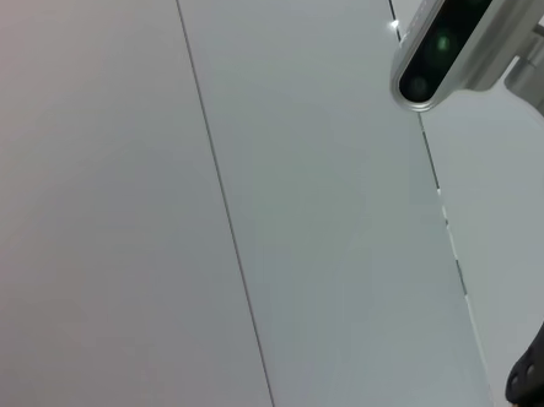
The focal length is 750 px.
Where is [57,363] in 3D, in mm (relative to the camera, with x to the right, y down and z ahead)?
(-144, 107, 509)

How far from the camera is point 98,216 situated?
0.562 meters

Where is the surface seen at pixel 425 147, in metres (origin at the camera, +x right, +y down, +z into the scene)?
(0.202, -0.074, 0.982)

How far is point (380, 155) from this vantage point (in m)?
0.890

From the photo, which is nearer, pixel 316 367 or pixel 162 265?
pixel 162 265

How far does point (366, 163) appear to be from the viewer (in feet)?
2.832

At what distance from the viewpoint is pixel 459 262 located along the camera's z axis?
974mm

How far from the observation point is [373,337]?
31.20 inches

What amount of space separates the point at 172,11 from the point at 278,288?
0.890 ft

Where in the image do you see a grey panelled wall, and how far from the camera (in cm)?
[144,135], 61.5 cm

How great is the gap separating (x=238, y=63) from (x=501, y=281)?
1.474 ft

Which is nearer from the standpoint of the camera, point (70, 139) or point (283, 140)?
point (70, 139)

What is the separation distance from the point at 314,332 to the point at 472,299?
328 millimetres

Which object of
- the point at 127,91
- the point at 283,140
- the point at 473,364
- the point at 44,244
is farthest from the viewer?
the point at 473,364

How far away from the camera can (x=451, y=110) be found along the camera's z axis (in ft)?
3.166

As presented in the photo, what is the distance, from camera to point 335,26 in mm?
882

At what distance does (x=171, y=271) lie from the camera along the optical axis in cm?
60.2

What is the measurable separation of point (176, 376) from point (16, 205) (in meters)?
0.180
